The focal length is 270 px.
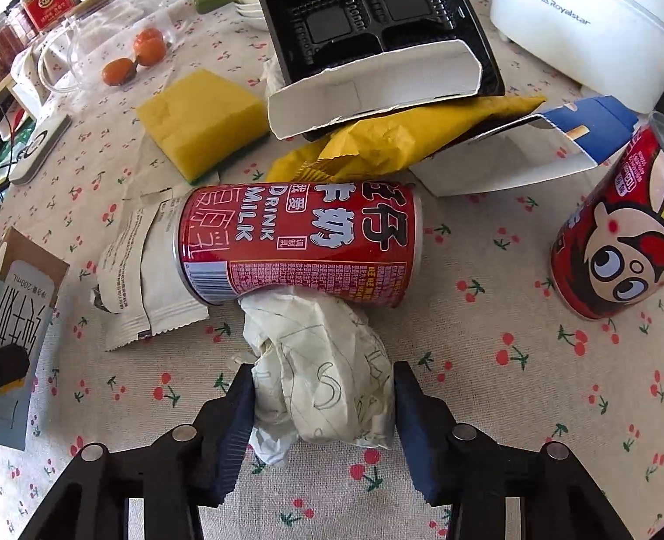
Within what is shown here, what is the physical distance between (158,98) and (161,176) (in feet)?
0.200

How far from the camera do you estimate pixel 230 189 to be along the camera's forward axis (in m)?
0.106

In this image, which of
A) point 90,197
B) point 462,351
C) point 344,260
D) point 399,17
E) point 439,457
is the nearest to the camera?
point 439,457

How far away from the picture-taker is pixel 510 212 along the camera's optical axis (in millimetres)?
142

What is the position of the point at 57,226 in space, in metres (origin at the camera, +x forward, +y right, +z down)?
(0.180, -0.214, -0.037)

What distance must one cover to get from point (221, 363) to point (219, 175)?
0.110 m

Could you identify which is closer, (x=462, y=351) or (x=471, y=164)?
(x=462, y=351)

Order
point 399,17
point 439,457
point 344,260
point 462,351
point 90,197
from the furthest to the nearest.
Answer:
point 90,197 → point 399,17 → point 462,351 → point 344,260 → point 439,457

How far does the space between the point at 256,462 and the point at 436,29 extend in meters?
0.242

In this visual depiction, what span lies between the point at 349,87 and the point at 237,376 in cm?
11.7

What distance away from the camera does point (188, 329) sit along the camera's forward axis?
0.451 feet

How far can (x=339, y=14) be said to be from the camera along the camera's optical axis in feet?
0.503

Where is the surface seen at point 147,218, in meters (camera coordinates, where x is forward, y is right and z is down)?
(0.150, -0.099, -0.029)

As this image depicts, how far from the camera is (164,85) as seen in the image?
240 mm

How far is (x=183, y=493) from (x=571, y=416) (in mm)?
141

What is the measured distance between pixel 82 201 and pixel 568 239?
302 millimetres

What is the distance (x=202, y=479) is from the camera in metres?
0.059

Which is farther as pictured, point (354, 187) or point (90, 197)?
point (90, 197)

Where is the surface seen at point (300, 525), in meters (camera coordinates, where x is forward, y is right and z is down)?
(0.096, -0.012, 0.100)

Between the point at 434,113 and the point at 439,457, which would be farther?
the point at 434,113

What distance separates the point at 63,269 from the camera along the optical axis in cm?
13.8

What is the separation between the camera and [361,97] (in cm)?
11.5

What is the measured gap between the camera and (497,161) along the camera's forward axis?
15.5 cm
